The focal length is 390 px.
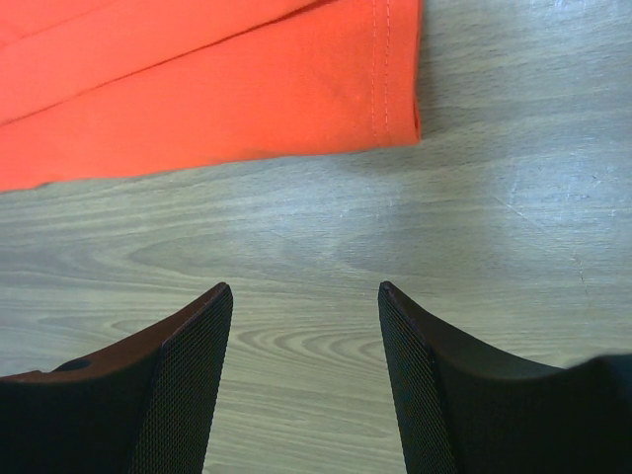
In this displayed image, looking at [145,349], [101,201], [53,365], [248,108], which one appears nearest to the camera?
[145,349]

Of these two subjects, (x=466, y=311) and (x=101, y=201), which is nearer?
(x=466, y=311)

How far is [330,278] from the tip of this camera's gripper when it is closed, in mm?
84

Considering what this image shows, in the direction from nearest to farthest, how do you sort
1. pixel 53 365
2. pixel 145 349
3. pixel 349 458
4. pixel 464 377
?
pixel 464 377 → pixel 145 349 → pixel 349 458 → pixel 53 365

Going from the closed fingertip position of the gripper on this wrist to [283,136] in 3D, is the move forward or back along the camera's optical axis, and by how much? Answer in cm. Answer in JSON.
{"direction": "forward", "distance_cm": 3.9}

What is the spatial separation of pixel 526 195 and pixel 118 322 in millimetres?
313

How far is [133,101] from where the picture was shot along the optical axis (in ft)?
0.706

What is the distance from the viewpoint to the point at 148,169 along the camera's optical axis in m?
0.232

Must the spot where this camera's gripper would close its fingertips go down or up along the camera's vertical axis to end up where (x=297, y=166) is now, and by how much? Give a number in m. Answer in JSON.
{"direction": "up", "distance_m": 0.058}

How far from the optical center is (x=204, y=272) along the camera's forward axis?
263 mm

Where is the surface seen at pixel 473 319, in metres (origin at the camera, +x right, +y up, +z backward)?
(0.085, -0.044, -0.211)

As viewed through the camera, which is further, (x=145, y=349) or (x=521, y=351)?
(x=521, y=351)

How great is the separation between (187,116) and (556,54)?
174 mm

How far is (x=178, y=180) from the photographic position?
23.7cm

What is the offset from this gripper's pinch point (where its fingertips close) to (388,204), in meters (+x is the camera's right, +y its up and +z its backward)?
(0.042, 0.037, -0.050)

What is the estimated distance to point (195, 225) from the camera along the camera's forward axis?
249 mm

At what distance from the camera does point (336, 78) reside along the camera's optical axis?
6.76 inches

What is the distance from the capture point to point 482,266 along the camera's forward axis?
0.197m

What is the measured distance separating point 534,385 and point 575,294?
0.176 m

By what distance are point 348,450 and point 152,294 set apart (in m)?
0.191

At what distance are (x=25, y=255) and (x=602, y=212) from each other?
40.7 centimetres

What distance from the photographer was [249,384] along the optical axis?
0.984 ft

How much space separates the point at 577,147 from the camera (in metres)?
0.160

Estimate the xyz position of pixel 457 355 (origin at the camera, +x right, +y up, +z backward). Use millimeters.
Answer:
(28, -23, -78)

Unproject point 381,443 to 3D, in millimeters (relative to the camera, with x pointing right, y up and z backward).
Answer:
(46, -149, -280)

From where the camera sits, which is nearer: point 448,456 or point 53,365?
point 448,456

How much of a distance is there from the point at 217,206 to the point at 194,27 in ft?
0.318
